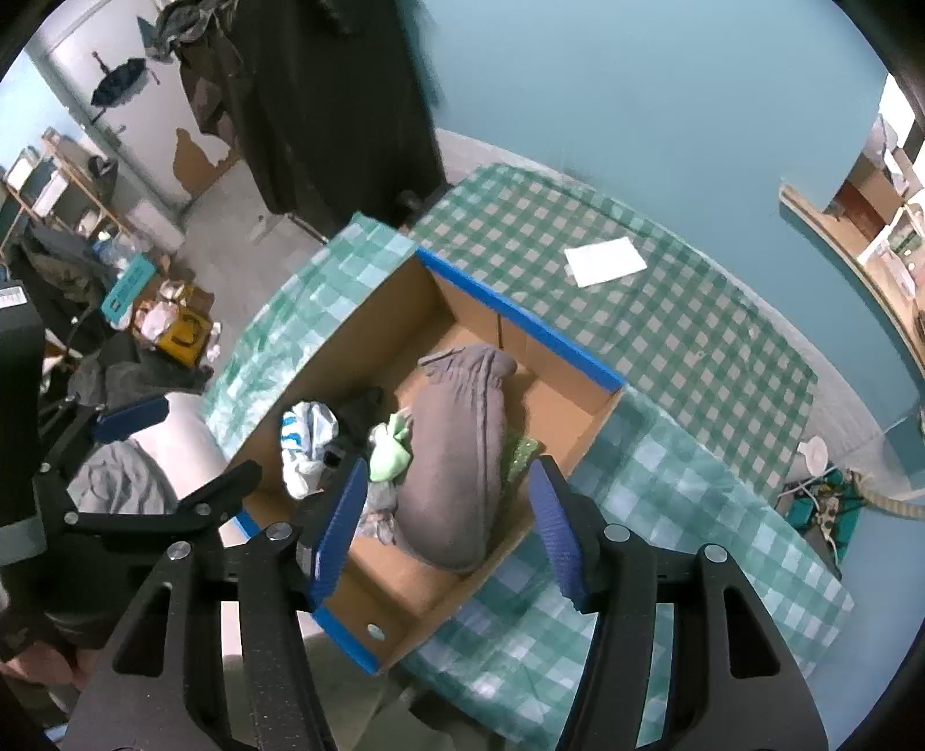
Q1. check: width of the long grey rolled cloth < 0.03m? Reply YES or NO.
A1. NO

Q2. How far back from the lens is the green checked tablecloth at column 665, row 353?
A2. 0.680m

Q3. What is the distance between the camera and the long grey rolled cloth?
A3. 0.301m

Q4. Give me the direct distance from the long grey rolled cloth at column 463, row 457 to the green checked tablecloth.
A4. 0.611m

